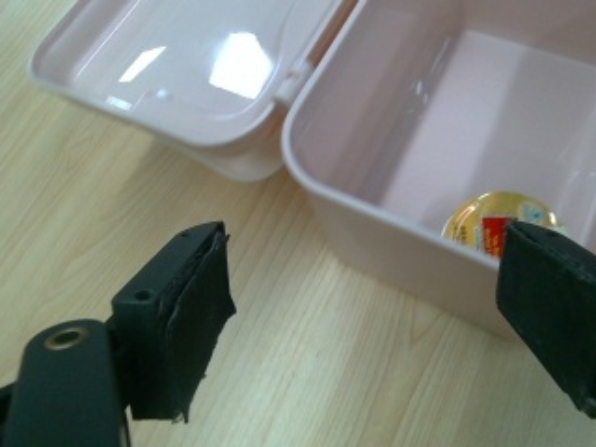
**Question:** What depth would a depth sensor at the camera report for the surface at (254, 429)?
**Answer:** Along the camera's viewing axis, the surface at (254, 429) is 23.8 centimetres out.

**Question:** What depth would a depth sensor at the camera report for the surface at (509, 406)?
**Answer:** Along the camera's viewing axis, the surface at (509, 406) is 21.7 centimetres out.

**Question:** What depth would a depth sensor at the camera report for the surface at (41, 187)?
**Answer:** Along the camera's viewing axis, the surface at (41, 187) is 32.4 centimetres out.

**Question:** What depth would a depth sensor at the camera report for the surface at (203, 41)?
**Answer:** Along the camera's viewing axis, the surface at (203, 41) is 21.9 centimetres out.

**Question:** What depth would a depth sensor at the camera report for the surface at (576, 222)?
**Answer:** Along the camera's viewing axis, the surface at (576, 222) is 24.6 centimetres out.

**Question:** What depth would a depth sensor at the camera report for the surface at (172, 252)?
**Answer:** Along the camera's viewing axis, the surface at (172, 252) is 8.4 centimetres out.

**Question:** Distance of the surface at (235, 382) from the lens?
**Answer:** The camera is separated from the surface at (235, 382) by 24.9 centimetres.

